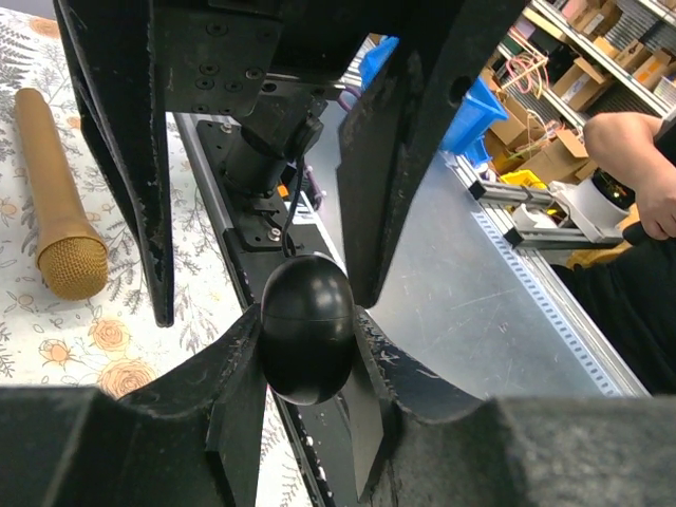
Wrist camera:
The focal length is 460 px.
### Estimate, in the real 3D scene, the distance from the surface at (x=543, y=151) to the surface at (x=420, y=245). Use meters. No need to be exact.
2.96 meters

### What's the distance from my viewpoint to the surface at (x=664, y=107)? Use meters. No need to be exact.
3.25 meters

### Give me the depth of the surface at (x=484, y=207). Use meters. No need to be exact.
0.83 meters

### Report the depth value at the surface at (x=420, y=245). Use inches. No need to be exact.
25 inches

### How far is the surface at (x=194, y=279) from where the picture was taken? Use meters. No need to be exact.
0.41 meters

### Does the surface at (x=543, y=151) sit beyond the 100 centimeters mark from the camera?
Yes

